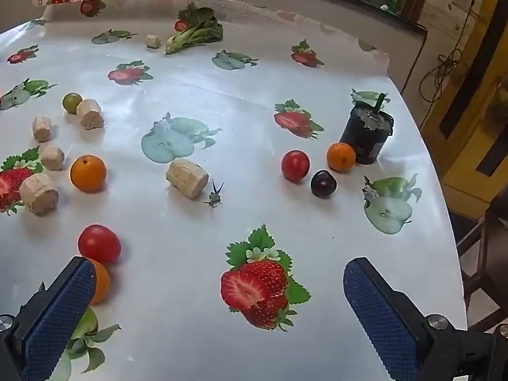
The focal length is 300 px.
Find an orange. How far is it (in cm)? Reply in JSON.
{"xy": [341, 155], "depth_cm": 32.2}
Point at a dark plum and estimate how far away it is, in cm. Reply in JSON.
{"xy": [323, 183], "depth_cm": 29.7}
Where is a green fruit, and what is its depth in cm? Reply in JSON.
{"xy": [71, 102], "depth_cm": 33.4}
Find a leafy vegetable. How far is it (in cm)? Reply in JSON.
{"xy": [193, 32], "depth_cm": 53.7}
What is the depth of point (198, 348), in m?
0.184
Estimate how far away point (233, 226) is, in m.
0.264
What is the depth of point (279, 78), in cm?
49.5
